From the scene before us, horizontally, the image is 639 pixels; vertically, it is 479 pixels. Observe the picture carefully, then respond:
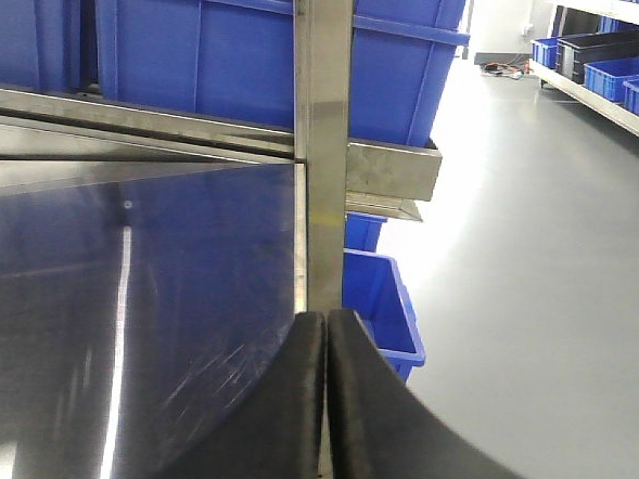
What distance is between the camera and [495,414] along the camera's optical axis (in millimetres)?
1330

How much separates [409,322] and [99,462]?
0.875 meters

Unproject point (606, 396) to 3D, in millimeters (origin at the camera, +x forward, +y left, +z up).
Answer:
(1388, -727, -396)

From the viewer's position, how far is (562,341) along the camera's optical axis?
5.148 feet

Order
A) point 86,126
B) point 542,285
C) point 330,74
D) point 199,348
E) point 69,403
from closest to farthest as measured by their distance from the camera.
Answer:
1. point 69,403
2. point 199,348
3. point 330,74
4. point 86,126
5. point 542,285

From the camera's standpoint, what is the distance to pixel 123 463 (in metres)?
0.274

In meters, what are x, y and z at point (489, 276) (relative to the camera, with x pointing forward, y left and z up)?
(1.870, -0.589, -0.129)

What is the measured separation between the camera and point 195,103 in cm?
70.9

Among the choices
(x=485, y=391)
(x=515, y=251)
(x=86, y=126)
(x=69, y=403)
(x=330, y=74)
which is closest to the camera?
(x=69, y=403)

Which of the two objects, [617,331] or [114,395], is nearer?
[114,395]

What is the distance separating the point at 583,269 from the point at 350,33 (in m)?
1.660

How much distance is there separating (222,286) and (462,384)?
1.148 metres

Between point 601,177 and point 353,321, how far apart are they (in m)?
2.956

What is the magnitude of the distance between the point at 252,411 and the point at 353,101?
664mm

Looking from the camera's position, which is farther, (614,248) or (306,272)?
(614,248)

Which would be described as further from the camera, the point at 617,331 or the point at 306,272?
the point at 617,331

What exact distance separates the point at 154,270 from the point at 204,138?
29.2 cm

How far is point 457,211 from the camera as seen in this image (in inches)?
91.86

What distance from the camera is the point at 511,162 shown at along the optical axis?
2.866m

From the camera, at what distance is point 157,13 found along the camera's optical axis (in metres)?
0.655

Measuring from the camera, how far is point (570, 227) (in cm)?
221.7

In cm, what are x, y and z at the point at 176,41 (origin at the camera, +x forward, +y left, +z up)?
(67.2, 18.0, 24.9)

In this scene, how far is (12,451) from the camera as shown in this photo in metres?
0.277
